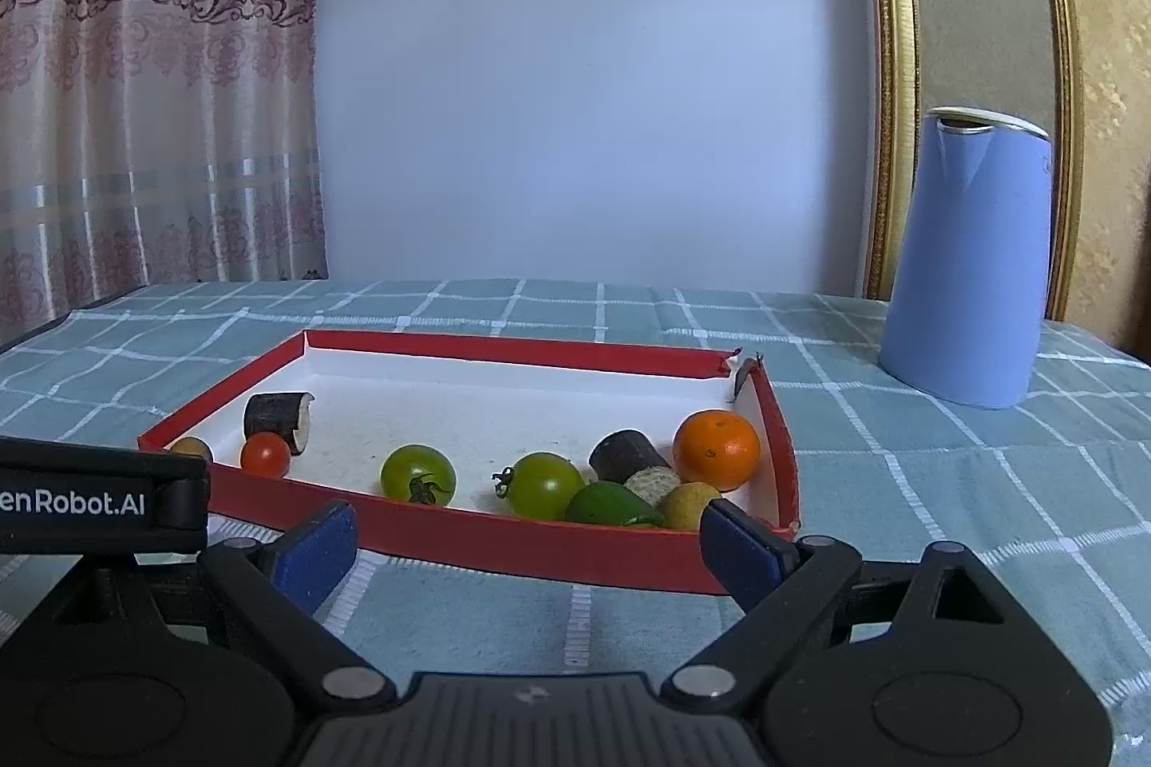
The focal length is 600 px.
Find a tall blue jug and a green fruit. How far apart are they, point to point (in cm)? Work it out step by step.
Tall blue jug: at (963, 262), depth ≈ 36.0 cm
Green fruit: at (607, 504), depth ≈ 23.0 cm
Offset across the image ≈ 32.4 cm
Depth offset = 36.0 - 23.0 = 13.0 cm
Straight-line distance = √(offset across the image² + depth offset²) = √(32.4² + 13.0²) = 34.9 cm
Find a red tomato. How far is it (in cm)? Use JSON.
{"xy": [263, 456], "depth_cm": 28.1}
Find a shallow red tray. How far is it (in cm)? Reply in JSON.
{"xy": [536, 551], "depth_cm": 22.1}
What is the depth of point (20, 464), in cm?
7.4
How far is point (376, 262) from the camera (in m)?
1.355
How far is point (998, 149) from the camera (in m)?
0.318
